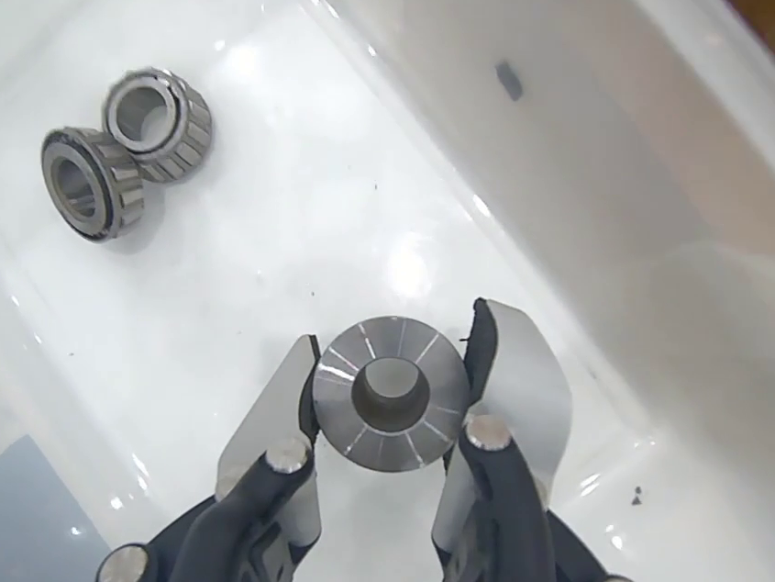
Looking at the picture, what's the actual width of the small bearing at pixel column 151, row 112?
1.6 in
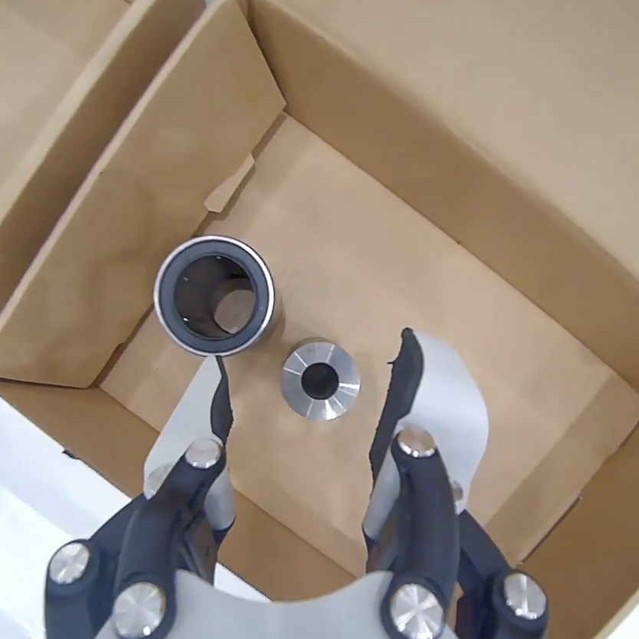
Looking at the picture, what's the actual width of the metal cylinder at pixel column 216, row 298?
2.0 in
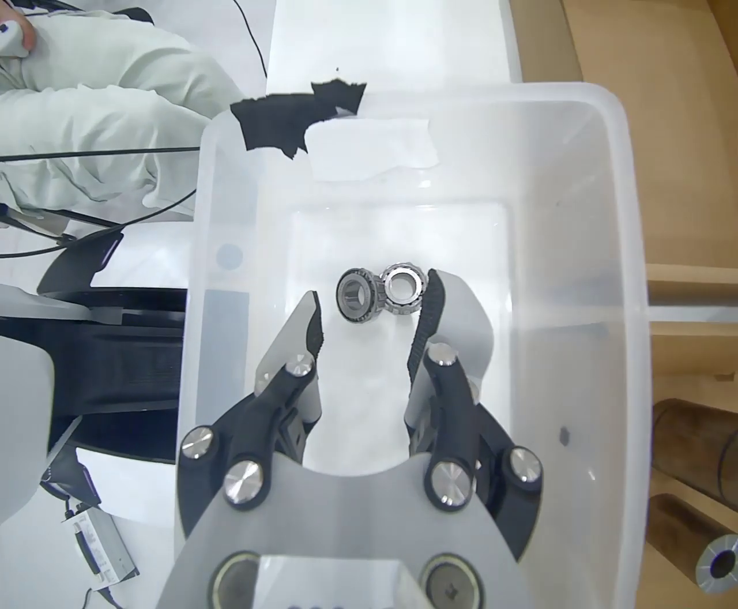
Looking at the picture, what's the actual width of the steel roller bearing at pixel column 360, row 292?
1.3 in
